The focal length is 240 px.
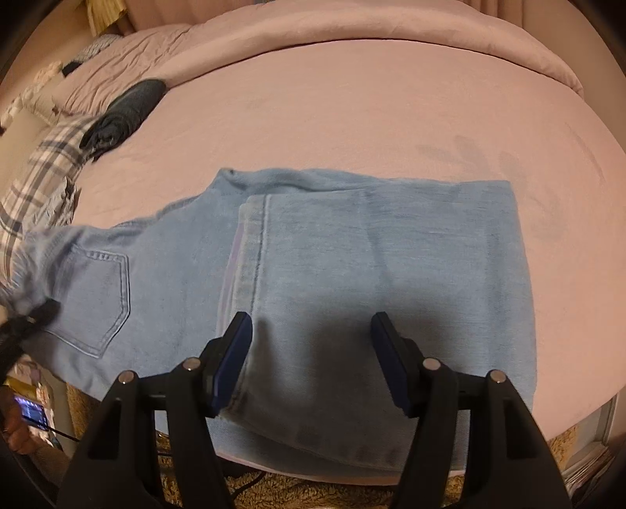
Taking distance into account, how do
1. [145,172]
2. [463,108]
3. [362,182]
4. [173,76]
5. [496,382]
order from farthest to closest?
[173,76]
[145,172]
[463,108]
[362,182]
[496,382]

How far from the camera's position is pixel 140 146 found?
0.289 m

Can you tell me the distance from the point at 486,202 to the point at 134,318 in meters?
0.271

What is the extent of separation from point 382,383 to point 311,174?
0.138m

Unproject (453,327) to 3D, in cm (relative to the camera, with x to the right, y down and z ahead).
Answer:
(7.5, 3.7, 10.9)

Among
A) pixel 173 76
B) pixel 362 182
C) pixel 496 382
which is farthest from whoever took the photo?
pixel 173 76

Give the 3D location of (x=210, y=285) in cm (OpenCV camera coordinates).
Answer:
(-6.6, 1.7, 14.6)

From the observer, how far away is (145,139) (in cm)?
29.6

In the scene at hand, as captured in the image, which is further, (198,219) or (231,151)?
(231,151)

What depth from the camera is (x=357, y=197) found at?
0.146 metres

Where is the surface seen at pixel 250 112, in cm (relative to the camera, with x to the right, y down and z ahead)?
(-7.3, -17.1, 24.2)

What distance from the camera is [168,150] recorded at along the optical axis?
0.825 feet

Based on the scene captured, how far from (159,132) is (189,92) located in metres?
0.132

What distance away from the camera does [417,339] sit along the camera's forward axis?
11.2cm

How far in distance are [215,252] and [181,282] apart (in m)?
0.034

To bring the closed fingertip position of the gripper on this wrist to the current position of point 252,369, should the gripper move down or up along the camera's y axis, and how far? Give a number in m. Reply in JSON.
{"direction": "down", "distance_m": 0.025}

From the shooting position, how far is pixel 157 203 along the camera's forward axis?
0.207 meters

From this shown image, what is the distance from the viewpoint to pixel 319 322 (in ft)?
0.412

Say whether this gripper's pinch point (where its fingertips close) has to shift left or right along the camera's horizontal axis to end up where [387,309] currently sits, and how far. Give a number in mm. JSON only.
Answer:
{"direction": "right", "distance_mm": 38}

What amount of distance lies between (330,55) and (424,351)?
0.423m

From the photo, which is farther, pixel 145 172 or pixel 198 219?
pixel 145 172

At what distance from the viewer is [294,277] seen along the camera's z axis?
0.449 ft

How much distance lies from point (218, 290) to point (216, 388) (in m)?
0.086

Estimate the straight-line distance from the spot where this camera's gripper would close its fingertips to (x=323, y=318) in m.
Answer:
0.007

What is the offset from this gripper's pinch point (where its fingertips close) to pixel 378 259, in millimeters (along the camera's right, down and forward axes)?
(35, -36, 3)

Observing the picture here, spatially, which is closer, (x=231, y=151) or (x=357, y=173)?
(x=357, y=173)

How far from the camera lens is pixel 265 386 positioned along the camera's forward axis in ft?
0.383
